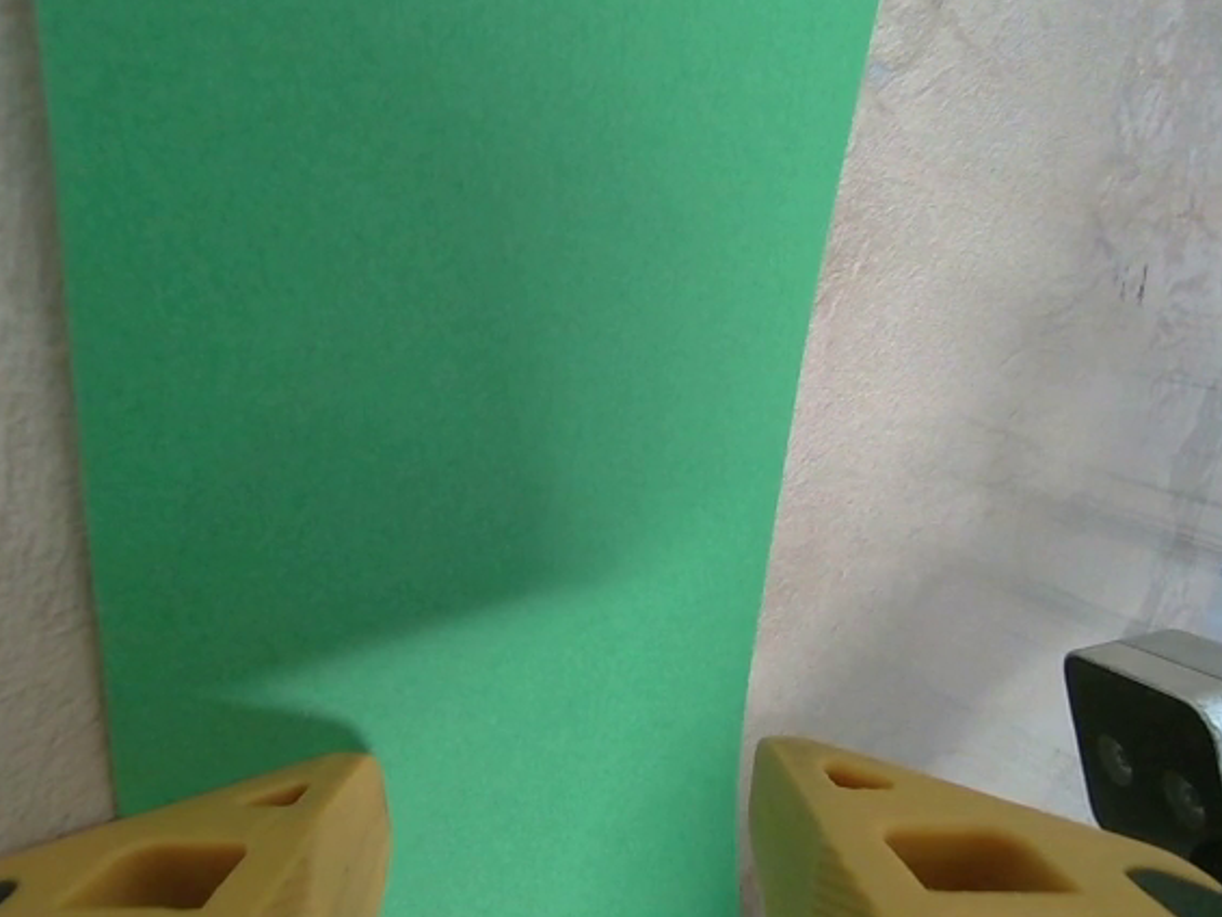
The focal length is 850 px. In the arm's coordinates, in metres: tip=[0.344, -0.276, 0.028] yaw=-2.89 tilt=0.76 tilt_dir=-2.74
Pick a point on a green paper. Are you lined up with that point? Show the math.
Green paper: at (444, 238)
Spot straight below the gripper: (471, 715)
Gap right in the picture ~ -0.002 m
Gap up in the picture ~ 0.057 m
Picture right, in the arm's axes = (cos(yaw), sin(yaw)) = (cos(-2.89), sin(-2.89)) = (-0.969, -0.249)
Picture up, in the arm's axes = (-sin(yaw), cos(yaw)) = (0.249, -0.969)
Move = gap right * picture right + gap up * picture up = -0.002 * (-0.969, -0.249) + 0.057 * (0.249, -0.969) = (0.016, -0.055) m
New position = tip + move = (0.344, -0.276) + (0.016, -0.055) = (0.360, -0.331) m
Distance to move = sqrt(0.016**2 + (-0.055)**2) = 0.057 m
Lined up (within 0.02 m)? 0.057 >= 0.02, so no
